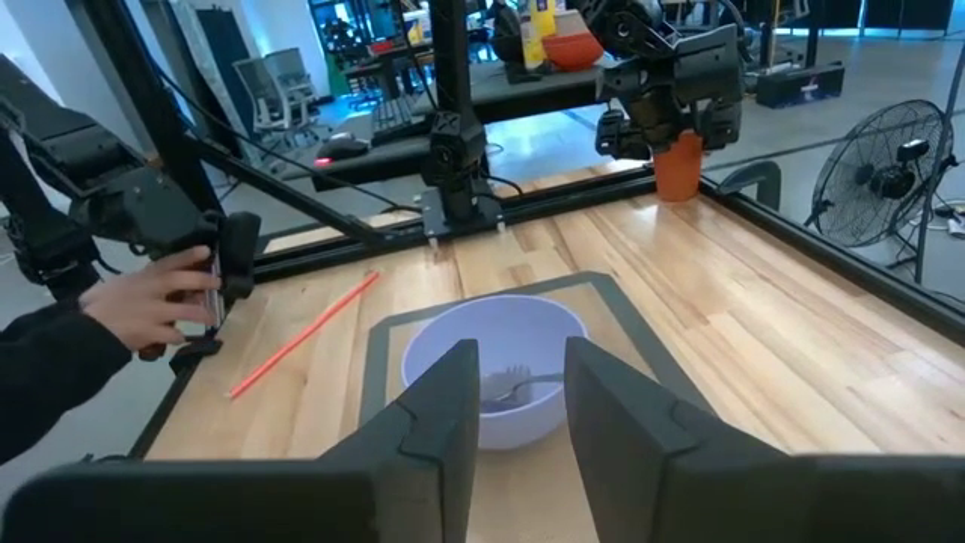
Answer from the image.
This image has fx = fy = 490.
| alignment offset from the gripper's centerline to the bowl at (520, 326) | 3 cm to the right, 14 cm down |
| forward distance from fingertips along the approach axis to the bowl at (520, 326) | 31 cm |
